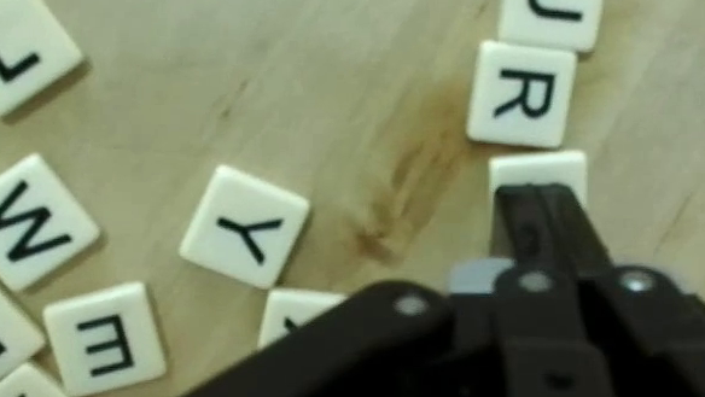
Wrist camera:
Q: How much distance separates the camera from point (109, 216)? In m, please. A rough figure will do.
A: Estimated at 0.16 meters.
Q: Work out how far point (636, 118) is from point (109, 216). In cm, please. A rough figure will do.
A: Just about 10 centimeters.
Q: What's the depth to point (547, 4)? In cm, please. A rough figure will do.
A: About 16 centimeters from the camera.
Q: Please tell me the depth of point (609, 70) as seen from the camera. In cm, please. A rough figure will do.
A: That's 17 centimeters.
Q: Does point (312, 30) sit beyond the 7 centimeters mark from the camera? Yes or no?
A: Yes.
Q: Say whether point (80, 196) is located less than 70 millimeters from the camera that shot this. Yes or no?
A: No.
